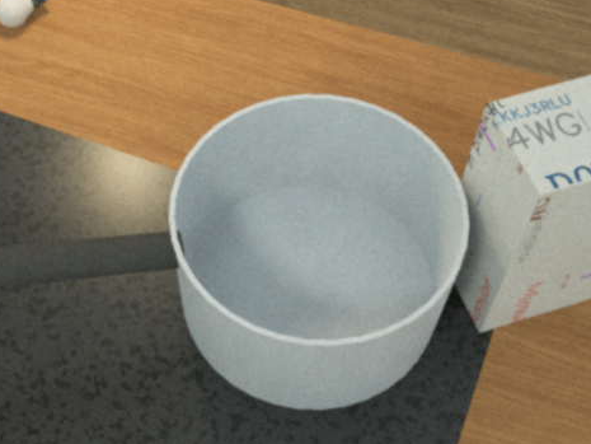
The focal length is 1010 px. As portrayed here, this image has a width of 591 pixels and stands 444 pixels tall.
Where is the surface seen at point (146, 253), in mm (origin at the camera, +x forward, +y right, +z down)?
(557, -83, 18)

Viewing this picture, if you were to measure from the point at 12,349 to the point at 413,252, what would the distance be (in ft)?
0.877

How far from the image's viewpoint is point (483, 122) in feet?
1.826

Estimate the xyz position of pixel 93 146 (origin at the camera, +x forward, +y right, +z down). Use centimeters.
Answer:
(71.3, -14.4, -5.4)

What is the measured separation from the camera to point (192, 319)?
23.76 inches

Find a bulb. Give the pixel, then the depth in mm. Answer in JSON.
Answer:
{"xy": [19, 6], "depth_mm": 756}

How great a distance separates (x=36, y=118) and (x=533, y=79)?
1.203 ft

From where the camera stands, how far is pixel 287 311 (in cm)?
64.4

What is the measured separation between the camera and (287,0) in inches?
81.46

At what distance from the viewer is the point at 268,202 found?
2.258 ft

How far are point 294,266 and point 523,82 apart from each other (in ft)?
0.771

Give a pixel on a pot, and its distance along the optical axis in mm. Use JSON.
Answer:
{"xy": [272, 249], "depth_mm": 668}

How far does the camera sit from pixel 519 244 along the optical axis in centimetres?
55.6

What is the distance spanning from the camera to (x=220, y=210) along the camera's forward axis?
67.4cm

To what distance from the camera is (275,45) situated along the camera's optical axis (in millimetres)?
771

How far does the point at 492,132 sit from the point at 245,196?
0.645ft

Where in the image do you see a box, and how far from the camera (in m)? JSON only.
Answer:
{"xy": [568, 191], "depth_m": 0.523}
